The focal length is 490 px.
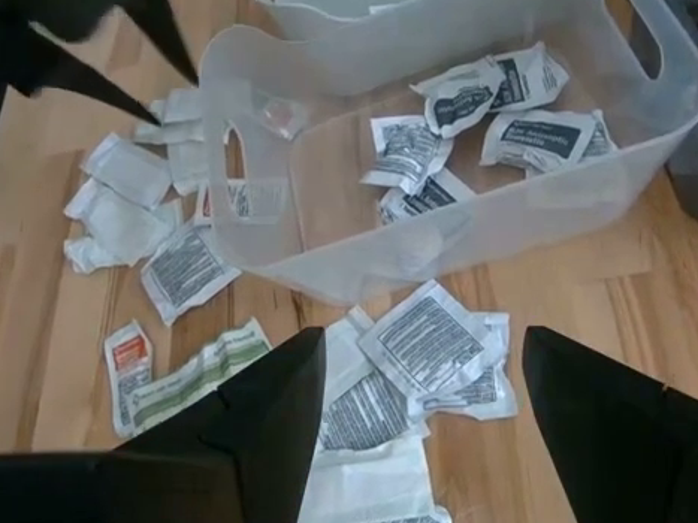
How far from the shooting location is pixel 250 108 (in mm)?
271

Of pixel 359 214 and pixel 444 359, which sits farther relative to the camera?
pixel 359 214

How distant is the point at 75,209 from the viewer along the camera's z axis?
344mm

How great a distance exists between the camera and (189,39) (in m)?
0.383

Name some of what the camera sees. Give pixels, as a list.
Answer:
- clear bin [467,157]

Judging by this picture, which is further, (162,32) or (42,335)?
(42,335)

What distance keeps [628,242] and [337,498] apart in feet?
0.592

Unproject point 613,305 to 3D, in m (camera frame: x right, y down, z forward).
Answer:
(0.122, 0.020, 0.215)

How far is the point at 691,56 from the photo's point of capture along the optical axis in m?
0.162

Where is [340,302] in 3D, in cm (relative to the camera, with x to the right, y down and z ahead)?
(-0.4, 2.1, 25.4)

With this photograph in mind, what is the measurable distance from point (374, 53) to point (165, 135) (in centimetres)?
15.7

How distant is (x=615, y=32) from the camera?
210mm

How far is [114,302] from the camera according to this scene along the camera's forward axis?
1.010ft

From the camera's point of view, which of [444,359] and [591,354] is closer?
[591,354]

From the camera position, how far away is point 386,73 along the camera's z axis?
0.288 m

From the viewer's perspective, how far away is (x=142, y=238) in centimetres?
31.6

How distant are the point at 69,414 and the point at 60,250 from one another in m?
0.113

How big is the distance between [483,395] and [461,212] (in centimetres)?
9.0
